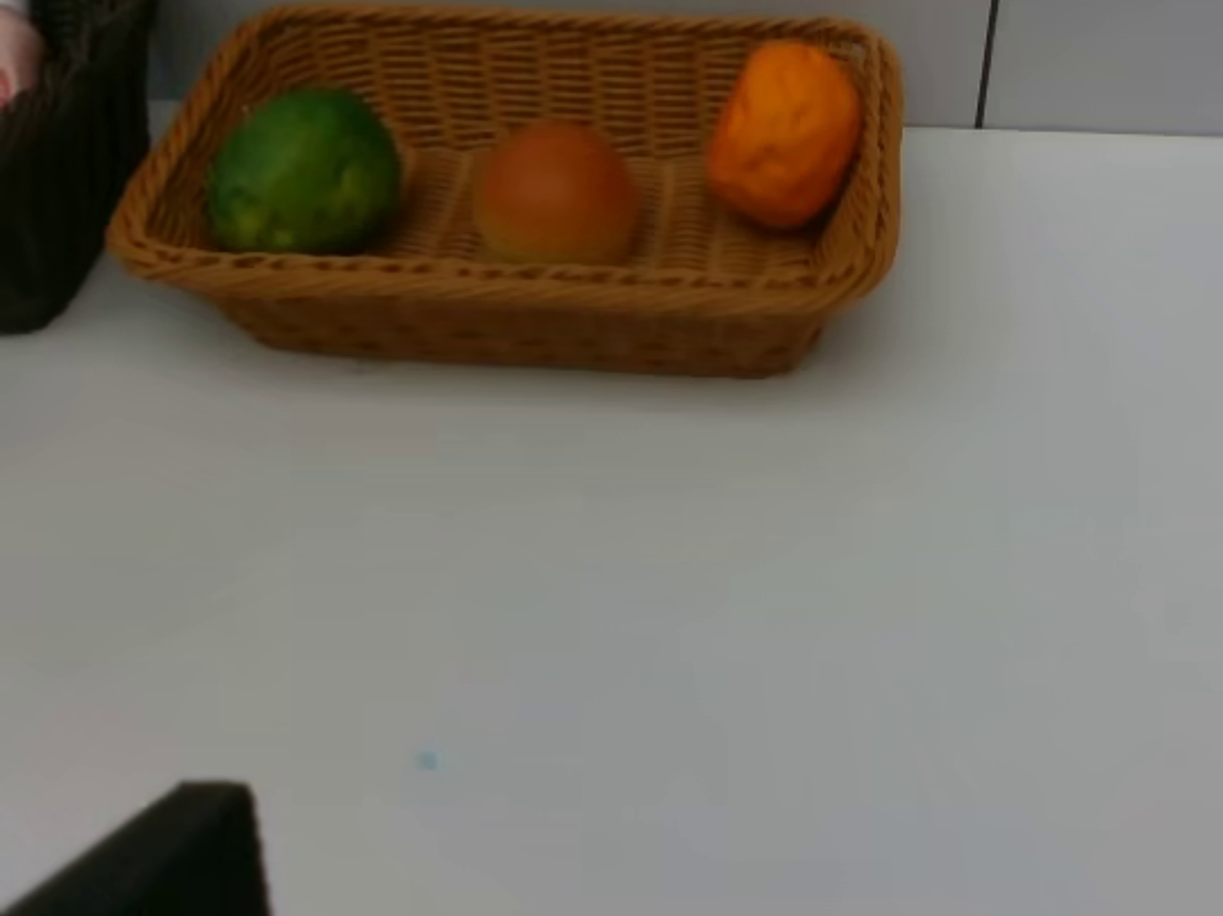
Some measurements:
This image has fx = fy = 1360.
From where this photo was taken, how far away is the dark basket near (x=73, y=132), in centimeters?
56.2 centimeters.
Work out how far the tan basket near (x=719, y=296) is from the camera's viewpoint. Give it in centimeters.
49.3 centimeters.
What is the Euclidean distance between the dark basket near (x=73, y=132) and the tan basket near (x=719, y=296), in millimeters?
281 millimeters.
